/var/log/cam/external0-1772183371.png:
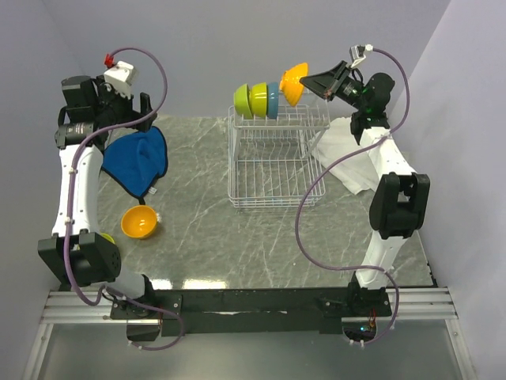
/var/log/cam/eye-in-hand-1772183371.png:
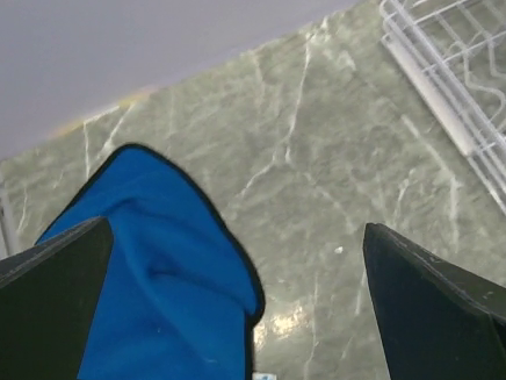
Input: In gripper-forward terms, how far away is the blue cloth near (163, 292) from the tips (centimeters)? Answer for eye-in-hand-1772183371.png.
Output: The remaining forward travel before the fingers are even with the blue cloth near (163, 292) is 11.3 centimetres.
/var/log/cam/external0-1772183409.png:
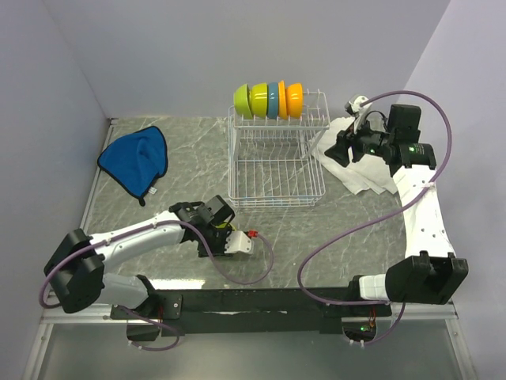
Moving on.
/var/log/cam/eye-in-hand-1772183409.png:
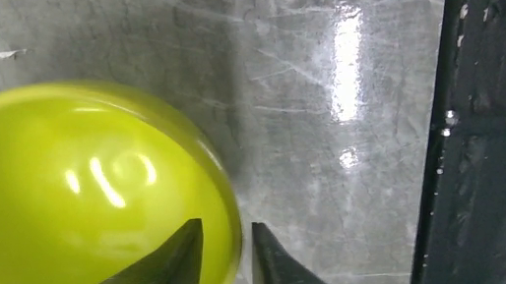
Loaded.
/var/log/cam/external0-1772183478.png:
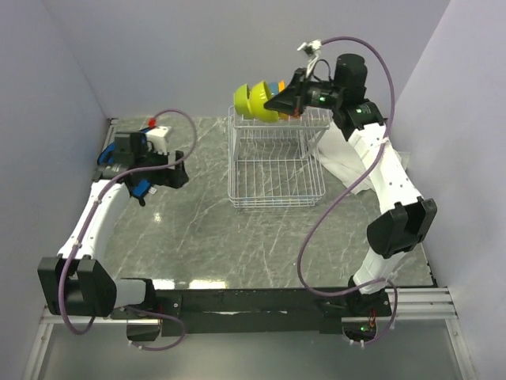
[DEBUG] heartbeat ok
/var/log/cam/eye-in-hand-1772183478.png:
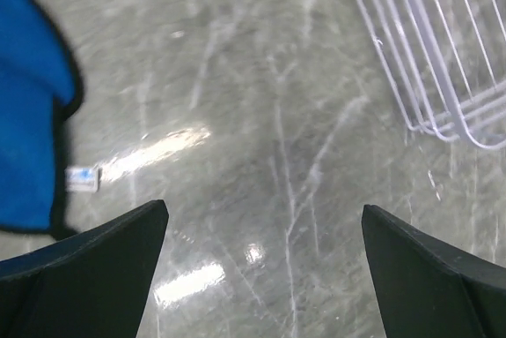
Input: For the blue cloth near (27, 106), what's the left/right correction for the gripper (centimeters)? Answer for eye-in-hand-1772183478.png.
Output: Measured left/right from the fingertips, the blue cloth near (27, 106) sits 19.4 centimetres left.
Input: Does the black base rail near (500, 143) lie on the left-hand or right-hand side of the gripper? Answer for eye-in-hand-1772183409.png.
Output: To grasp the black base rail near (500, 143), the jaws have to slide right.
